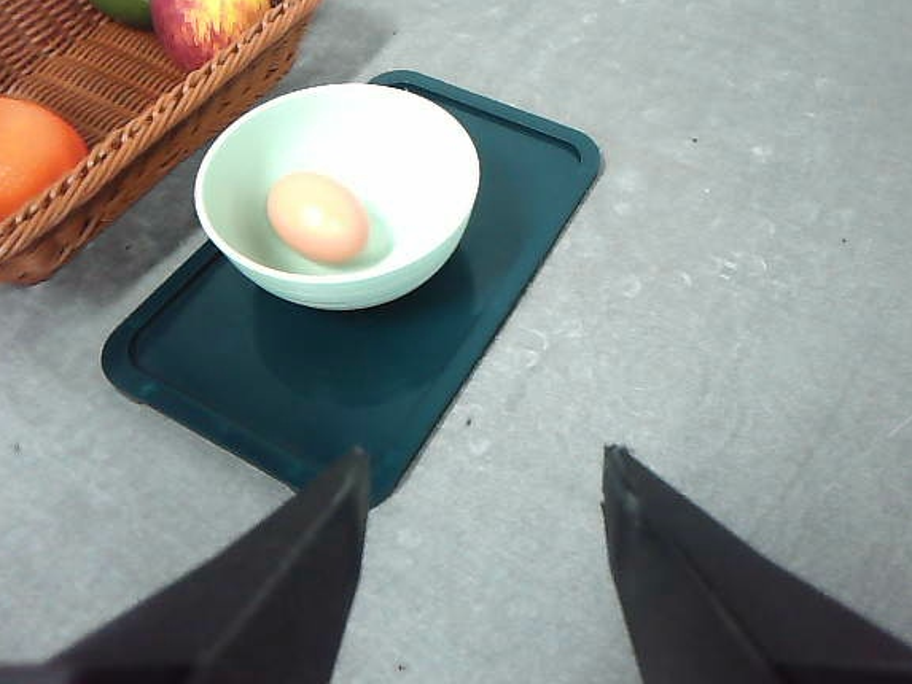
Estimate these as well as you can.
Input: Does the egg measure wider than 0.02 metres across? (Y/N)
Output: Y
